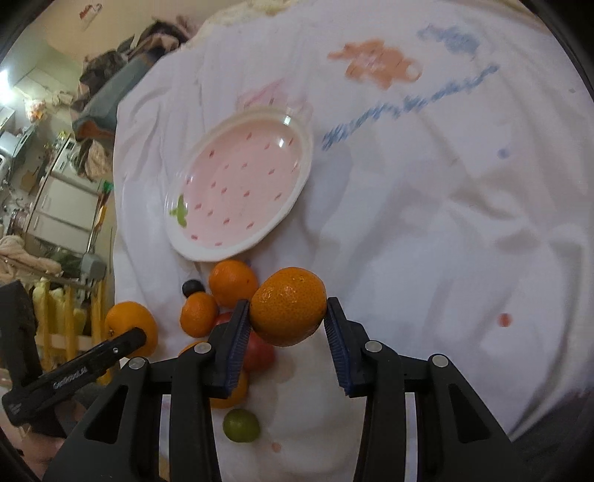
If the red tomato @ (258, 359) and the large orange @ (287, 308) swapped places, would the red tomato @ (258, 359) end up farther from the camera than it is now?
no

Suppose a lens blur is added that grows stronger with distance from the camera. Which of the smaller orange @ (201, 310) or the large orange @ (287, 308) would be more blurred?
the smaller orange

If this photo were placed immediately to the left of another photo, would the smaller orange @ (201, 310) be closer to the join than to this photo's outer edge?
no

